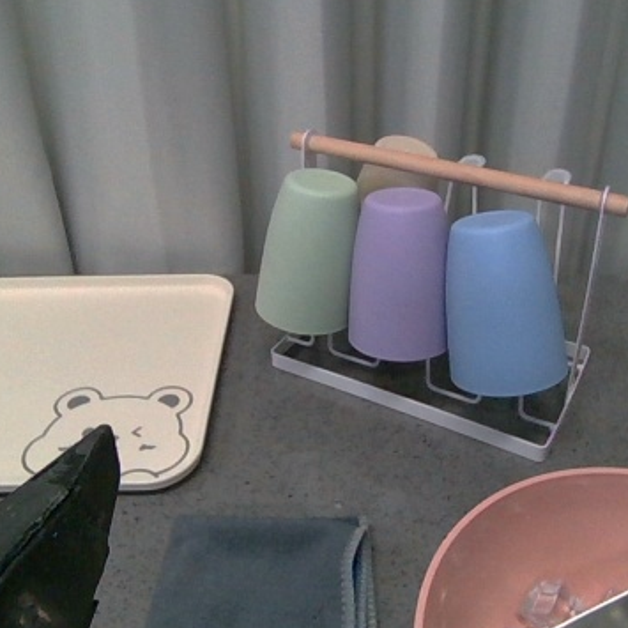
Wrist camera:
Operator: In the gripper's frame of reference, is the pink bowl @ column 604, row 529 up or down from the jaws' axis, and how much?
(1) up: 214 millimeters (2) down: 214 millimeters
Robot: 2
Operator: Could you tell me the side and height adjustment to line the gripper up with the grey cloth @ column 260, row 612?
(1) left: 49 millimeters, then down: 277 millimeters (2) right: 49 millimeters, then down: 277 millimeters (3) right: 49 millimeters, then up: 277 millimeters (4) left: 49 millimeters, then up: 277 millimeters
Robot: 1
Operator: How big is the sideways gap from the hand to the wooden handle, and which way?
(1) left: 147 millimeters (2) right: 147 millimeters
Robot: 2
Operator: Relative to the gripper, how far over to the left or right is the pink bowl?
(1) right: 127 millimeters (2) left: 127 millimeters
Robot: 1
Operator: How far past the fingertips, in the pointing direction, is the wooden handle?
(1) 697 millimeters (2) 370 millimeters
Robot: 2
